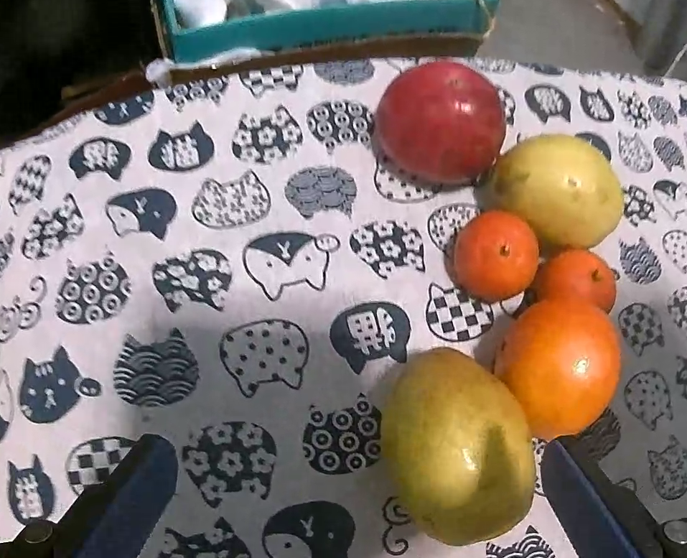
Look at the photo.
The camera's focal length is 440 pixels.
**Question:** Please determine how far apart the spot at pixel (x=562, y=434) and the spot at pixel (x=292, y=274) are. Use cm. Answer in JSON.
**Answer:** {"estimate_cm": 14.6}

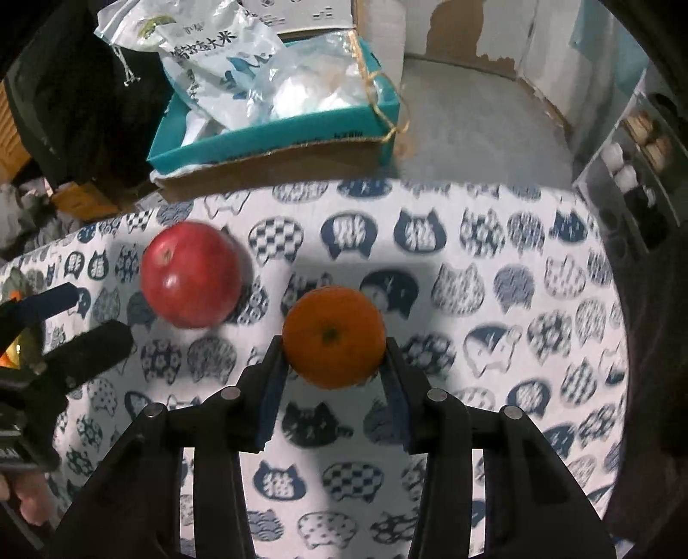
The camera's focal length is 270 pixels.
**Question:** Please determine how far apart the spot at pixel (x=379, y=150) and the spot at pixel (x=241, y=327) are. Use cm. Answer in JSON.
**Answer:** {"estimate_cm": 29.7}

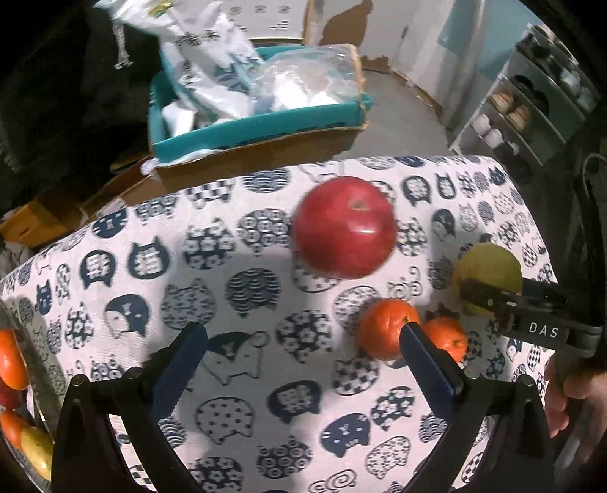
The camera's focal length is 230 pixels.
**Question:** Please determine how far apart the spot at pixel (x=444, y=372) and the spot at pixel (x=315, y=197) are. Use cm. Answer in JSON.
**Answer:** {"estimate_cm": 12.0}

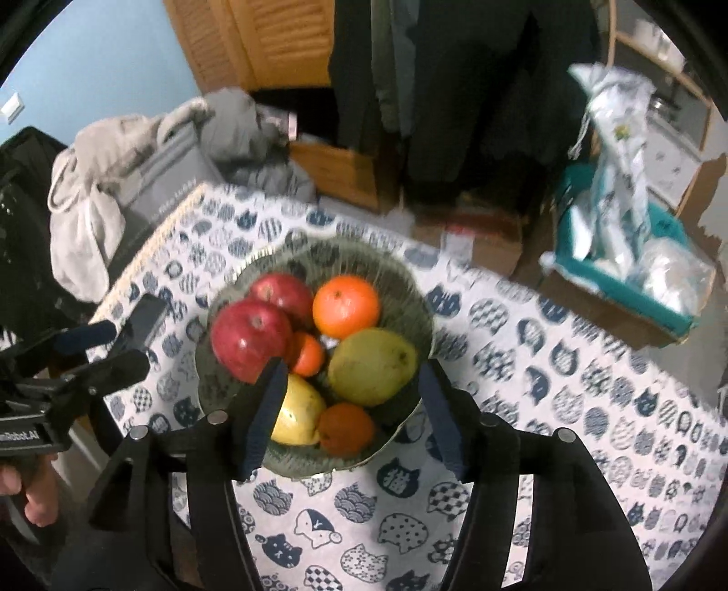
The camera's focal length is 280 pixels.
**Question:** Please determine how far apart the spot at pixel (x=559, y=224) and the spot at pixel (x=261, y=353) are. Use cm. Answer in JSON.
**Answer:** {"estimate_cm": 47.3}

